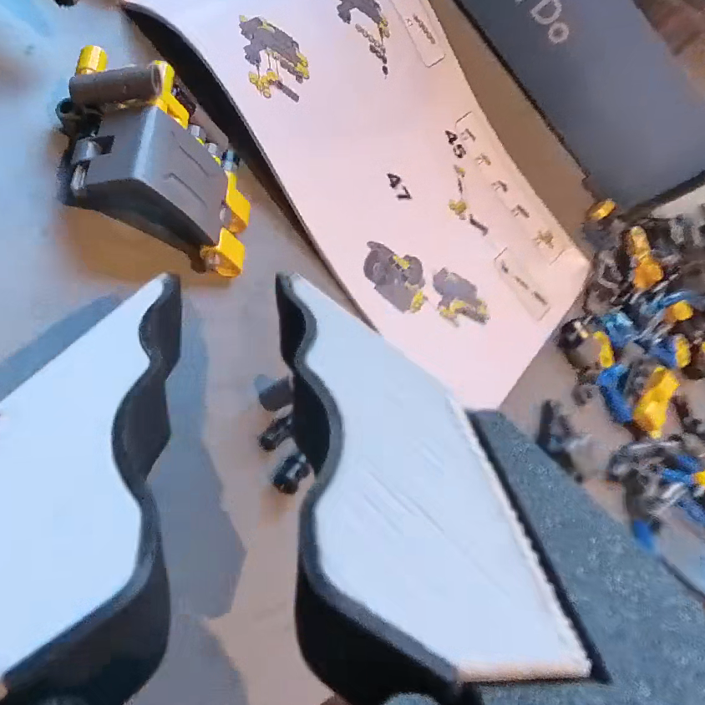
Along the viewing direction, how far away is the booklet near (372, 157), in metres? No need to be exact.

0.24 metres

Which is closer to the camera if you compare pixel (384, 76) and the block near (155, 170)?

the block near (155, 170)

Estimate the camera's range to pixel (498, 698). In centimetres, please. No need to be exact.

7 centimetres

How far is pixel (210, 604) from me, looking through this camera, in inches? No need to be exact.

6 inches

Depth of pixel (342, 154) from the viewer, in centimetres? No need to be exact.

23 centimetres

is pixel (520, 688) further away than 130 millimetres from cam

no

